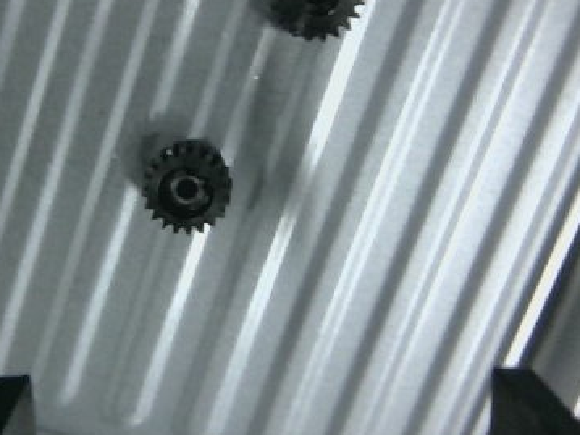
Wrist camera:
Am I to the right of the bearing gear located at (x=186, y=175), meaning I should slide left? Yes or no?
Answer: yes
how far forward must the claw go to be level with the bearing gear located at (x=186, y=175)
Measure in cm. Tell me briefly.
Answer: Around 2.4 cm forward.
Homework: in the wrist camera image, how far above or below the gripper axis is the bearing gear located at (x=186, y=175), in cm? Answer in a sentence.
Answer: It's 4.3 cm up.
